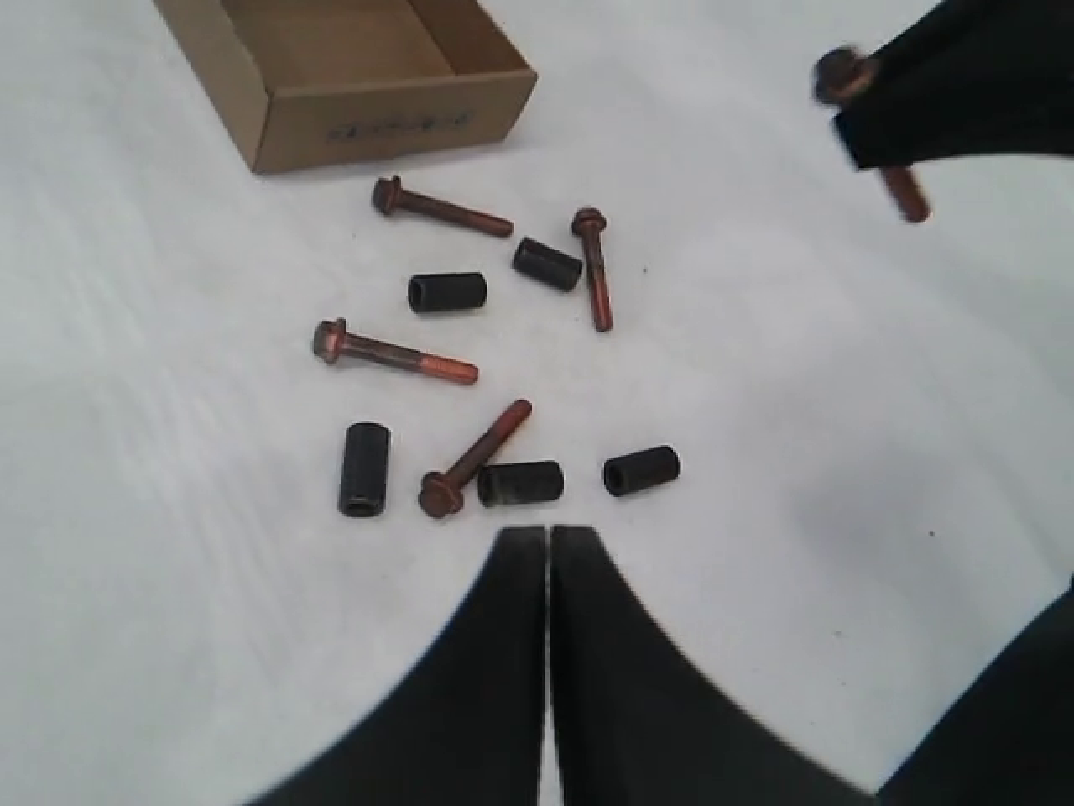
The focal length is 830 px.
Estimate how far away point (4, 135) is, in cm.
34.1
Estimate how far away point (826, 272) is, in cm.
53.9
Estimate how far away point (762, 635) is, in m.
0.376
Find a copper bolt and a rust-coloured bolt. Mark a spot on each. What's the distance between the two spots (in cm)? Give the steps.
Copper bolt: pixel (588, 225), depth ~ 44.4 cm
Rust-coloured bolt: pixel (390, 197), depth ~ 39.5 cm
Offset across the image ~ 9.7 cm
Depth offset = 44.4 - 39.5 = 4.9 cm
Total distance = sqrt(offset across the image**2 + depth offset**2) = sqrt(9.7**2 + 4.9**2) = 10.9 cm
